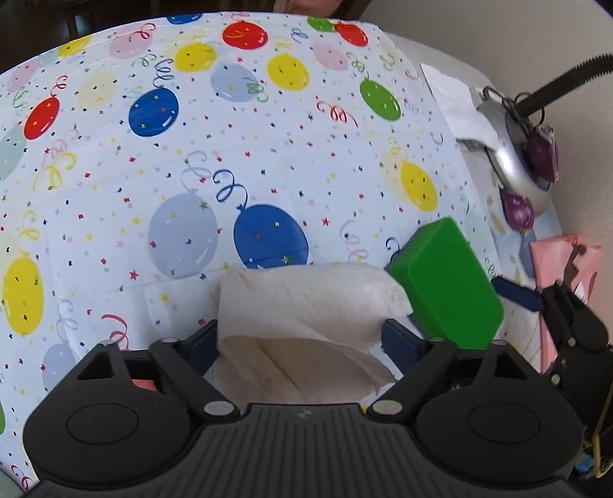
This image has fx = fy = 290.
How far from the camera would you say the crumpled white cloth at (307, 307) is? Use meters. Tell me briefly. Close to 0.133 meters.
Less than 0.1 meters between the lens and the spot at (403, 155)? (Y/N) N
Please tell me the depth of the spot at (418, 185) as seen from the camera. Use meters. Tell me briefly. Estimated at 0.224 meters.
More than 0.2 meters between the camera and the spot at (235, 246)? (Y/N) N
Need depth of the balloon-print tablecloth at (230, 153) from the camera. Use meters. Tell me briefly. About 0.176 meters.
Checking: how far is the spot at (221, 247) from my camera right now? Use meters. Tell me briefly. Estimated at 0.164 meters.
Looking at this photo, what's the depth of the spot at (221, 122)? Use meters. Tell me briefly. I'd estimate 0.179 meters.
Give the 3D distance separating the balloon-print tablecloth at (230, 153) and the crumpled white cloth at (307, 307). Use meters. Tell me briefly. Around 0.112 meters.
